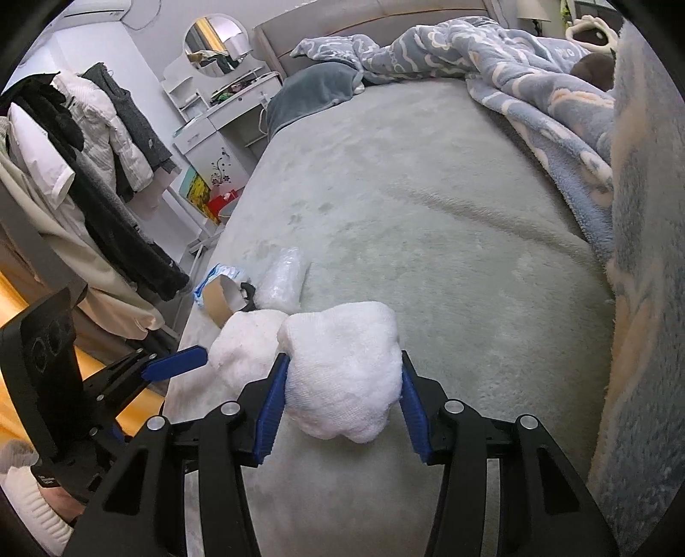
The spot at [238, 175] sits 152.1 cm from the camera.
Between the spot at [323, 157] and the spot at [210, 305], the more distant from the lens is the spot at [323, 157].
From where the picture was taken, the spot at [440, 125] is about 34.5 cm away.
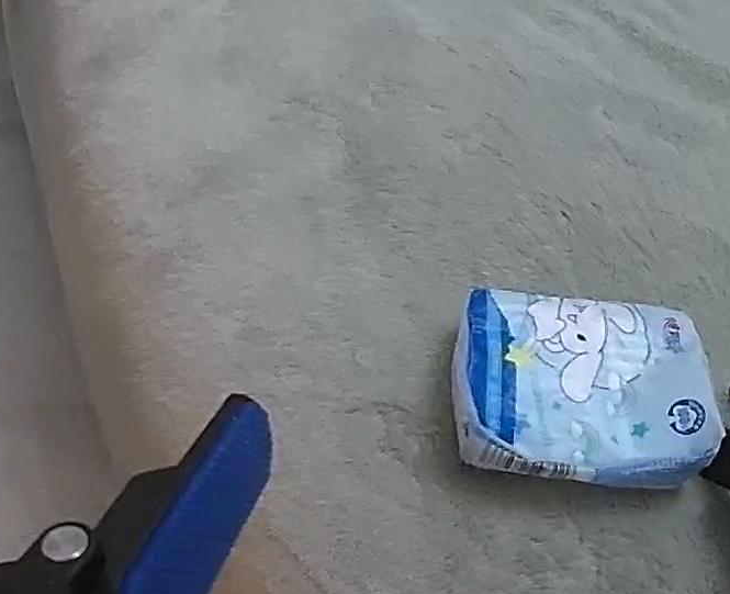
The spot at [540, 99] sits 27.8 cm from the camera.
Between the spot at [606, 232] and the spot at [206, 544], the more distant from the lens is the spot at [606, 232].
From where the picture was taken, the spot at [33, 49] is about 41.9 cm away.
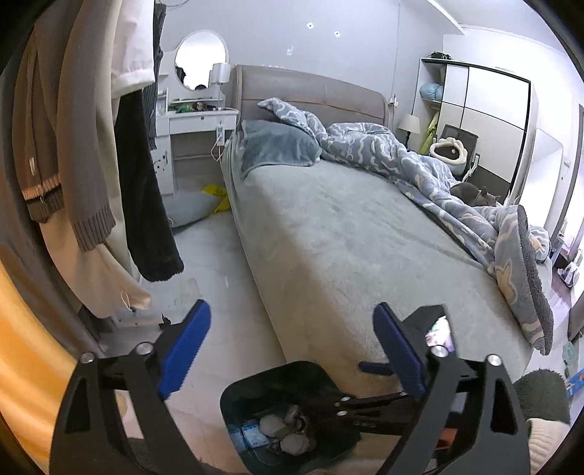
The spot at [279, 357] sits 67.9 cm from the camera.
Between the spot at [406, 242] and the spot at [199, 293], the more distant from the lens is the spot at [199, 293].
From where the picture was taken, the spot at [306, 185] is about 78.2 cm away.
